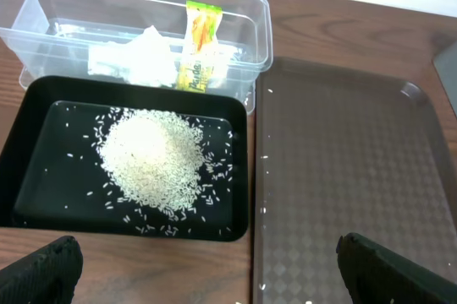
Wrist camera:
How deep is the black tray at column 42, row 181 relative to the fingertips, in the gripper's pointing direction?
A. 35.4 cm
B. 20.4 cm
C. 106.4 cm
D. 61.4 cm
B
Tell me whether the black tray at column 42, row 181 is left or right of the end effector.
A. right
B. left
B
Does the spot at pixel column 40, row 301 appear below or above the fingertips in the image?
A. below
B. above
A
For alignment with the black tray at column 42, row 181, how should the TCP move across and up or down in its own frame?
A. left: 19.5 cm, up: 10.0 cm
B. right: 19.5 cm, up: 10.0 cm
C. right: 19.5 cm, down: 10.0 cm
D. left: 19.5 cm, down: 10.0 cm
D
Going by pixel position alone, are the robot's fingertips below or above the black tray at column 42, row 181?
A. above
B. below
B
